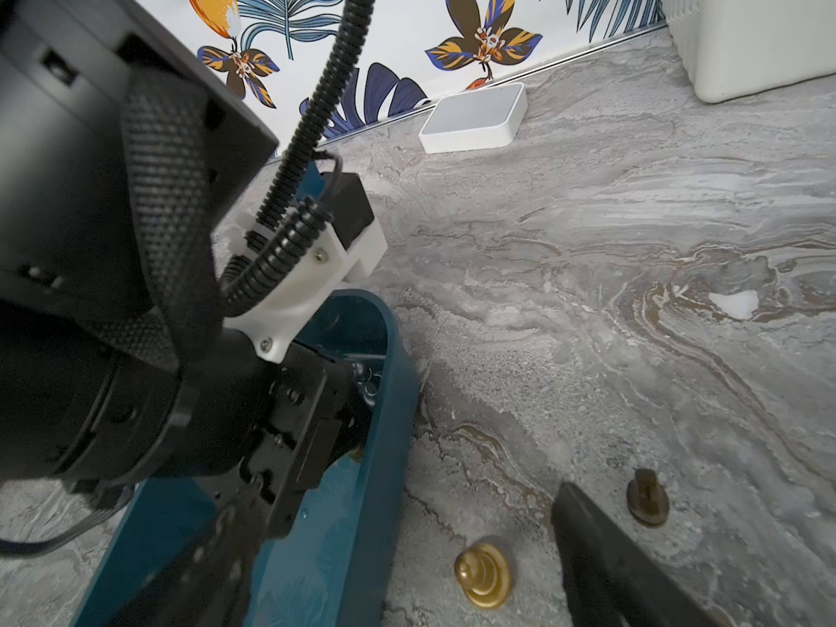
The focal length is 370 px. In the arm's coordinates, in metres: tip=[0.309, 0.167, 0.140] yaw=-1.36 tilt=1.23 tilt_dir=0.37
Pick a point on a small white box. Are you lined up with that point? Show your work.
Small white box: pixel (473, 119)
Spot straight below the gripper: (521, 577)
Offset right in the picture ≈ 0.026 m, after correcting for the viewing angle (in raw pixels, the point is left of the landing spot)
Offset up in the picture ≈ 0.367 m
Picture right, in the arm's axes = (cos(yaw), sin(yaw)) = (cos(-1.36), sin(-1.36)) = (0.209, -0.978)
Picture up, in the arm's axes = (-sin(yaw), cos(yaw)) = (0.978, 0.209)
Move = offset right · picture right + offset up · picture up = 0.026 · (0.209, -0.978) + 0.367 · (0.978, 0.209) = (0.364, 0.051) m
New position = tip + move = (0.309, 0.167) + (0.364, 0.051) = (0.673, 0.218) m
Length of the move = √(0.364² + 0.051²) = 0.368 m
Lined up (within 0.02 m)? 0.368 ≥ 0.02, so no
